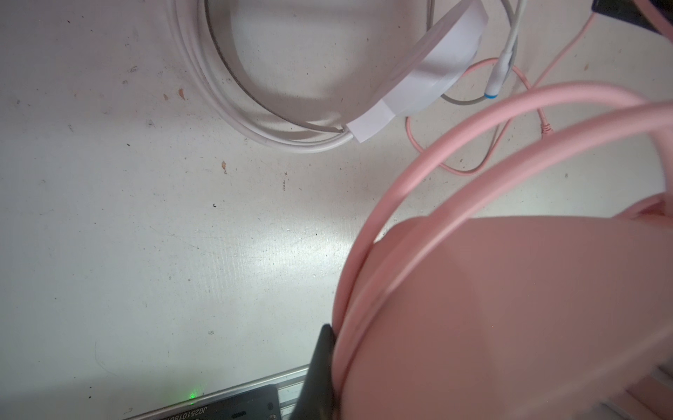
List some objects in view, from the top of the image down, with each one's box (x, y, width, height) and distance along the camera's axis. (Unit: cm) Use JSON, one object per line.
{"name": "white plastic device", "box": [345, 0, 143, 143], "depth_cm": 15.8}
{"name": "white cable", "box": [167, 0, 186, 153], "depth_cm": 18.9}

